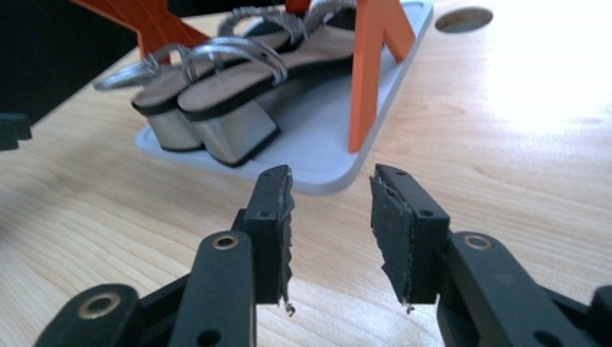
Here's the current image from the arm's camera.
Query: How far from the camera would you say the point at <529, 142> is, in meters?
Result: about 0.188 m
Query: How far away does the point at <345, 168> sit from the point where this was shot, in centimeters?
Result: about 20.5 cm
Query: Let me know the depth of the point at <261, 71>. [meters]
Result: about 0.226 m
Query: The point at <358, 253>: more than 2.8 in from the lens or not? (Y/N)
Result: Y
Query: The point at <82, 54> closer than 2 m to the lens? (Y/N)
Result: Y
